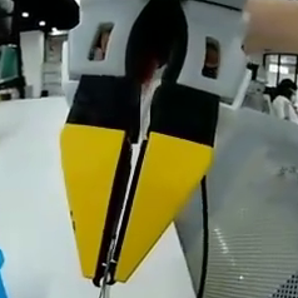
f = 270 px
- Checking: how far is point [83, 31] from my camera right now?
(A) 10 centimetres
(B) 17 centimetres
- A
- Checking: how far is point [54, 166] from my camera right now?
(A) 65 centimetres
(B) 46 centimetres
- B
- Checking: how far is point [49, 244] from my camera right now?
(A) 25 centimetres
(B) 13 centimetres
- A
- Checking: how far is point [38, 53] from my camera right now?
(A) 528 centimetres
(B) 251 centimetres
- A
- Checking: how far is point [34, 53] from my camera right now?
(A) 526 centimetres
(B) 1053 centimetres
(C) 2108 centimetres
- A
